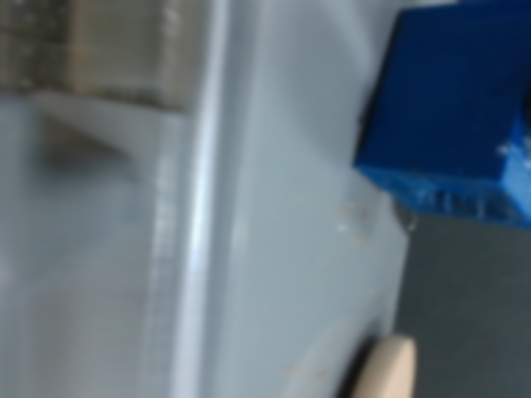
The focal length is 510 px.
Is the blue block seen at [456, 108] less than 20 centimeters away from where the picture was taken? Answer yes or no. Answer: Yes.
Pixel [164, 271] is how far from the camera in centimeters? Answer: Its depth is about 8.6 centimeters.
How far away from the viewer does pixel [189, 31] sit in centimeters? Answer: Roughly 7.7 centimeters from the viewpoint.
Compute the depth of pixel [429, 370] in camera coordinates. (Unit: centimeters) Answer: I'd estimate 39.9 centimeters.
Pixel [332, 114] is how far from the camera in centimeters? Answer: About 11.9 centimeters.
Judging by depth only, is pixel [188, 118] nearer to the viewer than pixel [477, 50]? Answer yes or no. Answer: Yes.
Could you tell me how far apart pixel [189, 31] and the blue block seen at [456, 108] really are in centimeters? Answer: About 7.4 centimeters apart.
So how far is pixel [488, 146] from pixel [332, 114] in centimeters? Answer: I'd say 3.6 centimeters.
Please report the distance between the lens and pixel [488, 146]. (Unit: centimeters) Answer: Depth: 11.7 centimeters.
